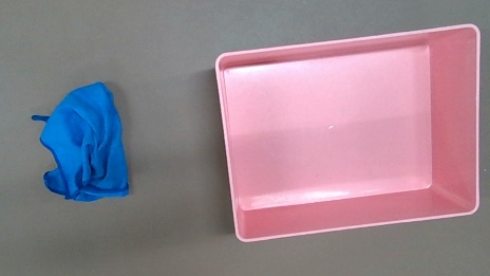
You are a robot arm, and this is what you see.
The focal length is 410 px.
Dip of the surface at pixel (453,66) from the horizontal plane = 86°
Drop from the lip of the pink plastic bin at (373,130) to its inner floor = 9.0 cm
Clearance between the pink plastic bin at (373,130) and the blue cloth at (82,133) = 14.5 cm
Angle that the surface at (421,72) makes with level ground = 1°
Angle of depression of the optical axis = 81°
